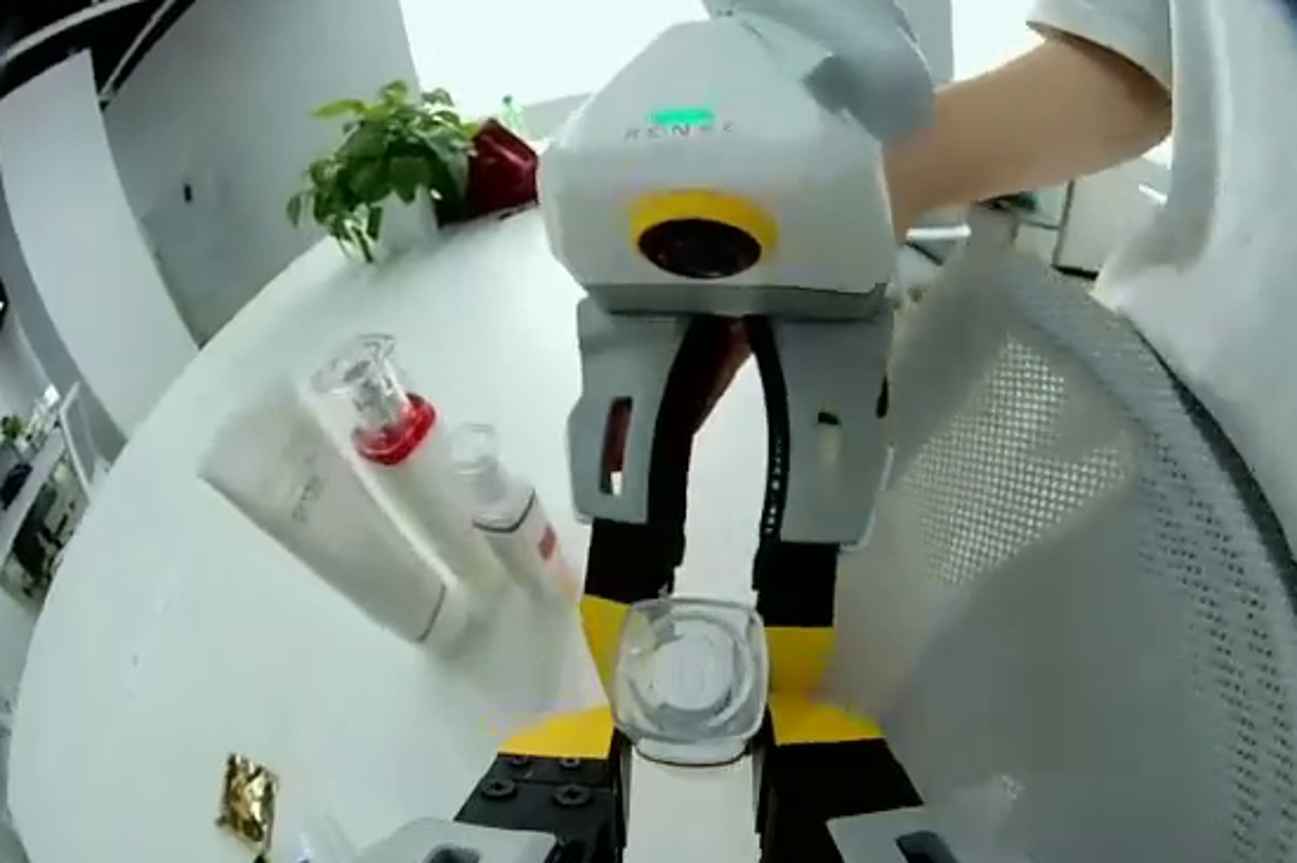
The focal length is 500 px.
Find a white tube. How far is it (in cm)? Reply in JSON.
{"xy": [274, 460], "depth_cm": 15.1}
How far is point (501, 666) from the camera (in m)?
0.259
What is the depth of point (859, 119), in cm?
7.3
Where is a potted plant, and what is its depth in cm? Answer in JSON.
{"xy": [404, 152], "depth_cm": 63.2}
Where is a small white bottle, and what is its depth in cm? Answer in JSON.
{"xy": [510, 517], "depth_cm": 21.8}
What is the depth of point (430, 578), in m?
0.248
